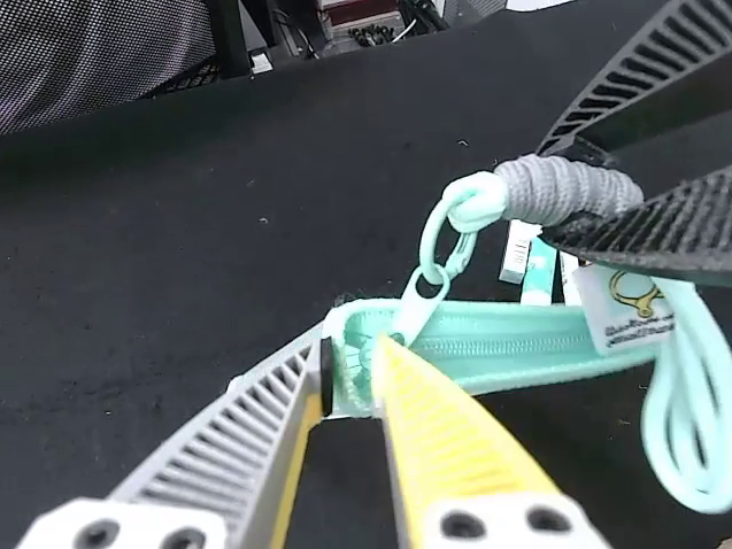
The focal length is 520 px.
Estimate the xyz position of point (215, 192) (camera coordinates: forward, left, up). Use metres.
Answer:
(0.433, 0.126, 0.069)

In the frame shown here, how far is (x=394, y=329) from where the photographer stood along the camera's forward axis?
155 millimetres

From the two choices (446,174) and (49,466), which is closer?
(49,466)

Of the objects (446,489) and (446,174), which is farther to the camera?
(446,174)

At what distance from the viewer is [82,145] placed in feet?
1.530

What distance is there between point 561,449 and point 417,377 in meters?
0.245

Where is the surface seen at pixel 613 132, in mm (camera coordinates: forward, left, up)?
(132, -61, 35)

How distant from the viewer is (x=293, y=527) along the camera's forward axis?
11.81 inches

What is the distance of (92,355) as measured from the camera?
0.360m

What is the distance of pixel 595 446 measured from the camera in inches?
12.60

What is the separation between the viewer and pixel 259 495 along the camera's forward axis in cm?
8.1

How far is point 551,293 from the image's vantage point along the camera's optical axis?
1.177 feet

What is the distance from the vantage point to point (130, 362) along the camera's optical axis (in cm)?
35.7

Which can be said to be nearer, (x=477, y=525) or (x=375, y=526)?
(x=477, y=525)

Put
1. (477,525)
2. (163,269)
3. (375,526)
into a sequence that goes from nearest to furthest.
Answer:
(477,525), (375,526), (163,269)

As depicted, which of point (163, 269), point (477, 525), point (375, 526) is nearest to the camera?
point (477, 525)

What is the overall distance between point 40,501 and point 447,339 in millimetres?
290

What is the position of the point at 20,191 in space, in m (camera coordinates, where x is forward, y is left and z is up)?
(0.441, 0.295, 0.071)

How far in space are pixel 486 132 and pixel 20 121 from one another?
1.528ft

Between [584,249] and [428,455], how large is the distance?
7.0cm

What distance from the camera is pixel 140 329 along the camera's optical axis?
370 mm

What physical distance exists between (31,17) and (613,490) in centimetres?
59.7

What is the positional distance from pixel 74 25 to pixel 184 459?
553 mm
